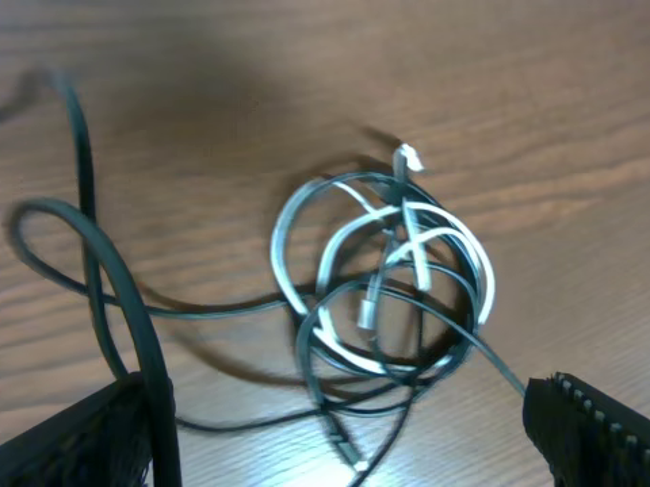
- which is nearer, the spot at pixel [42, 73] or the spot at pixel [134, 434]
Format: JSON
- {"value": "spot at pixel [134, 434]"}
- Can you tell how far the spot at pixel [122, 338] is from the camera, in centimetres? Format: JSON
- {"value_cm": 24.8}
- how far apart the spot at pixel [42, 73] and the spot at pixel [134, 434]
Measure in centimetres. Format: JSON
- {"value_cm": 25.5}
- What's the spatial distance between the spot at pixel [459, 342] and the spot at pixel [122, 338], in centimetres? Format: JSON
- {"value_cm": 20.1}
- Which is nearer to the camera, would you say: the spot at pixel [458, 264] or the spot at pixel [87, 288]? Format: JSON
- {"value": "spot at pixel [87, 288]"}
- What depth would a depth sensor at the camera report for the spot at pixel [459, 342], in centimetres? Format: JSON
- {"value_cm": 27.9}
